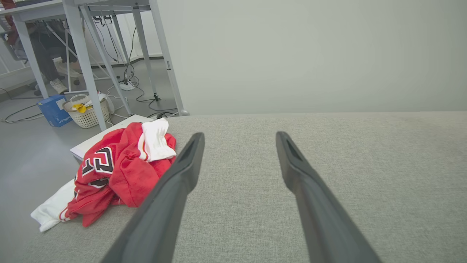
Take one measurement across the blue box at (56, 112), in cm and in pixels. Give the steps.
Physical size ~ 19.2 cm
Edges: (49, 96), (62, 125)
Size in the image = sqrt((62 - 49)**2 + (125 - 96)**2) = 32 px
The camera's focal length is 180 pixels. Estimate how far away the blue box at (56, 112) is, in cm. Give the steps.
Distance from the camera = focal length * physical size / size in the image = 180 * 19.2 / 32 = 108.0 cm
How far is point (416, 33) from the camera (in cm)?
46.4
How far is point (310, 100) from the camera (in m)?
0.614
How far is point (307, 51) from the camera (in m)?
0.534
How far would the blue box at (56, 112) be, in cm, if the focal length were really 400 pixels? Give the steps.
Distance from the camera = focal length * physical size / size in the image = 400 * 19.2 / 32 = 240.0 cm
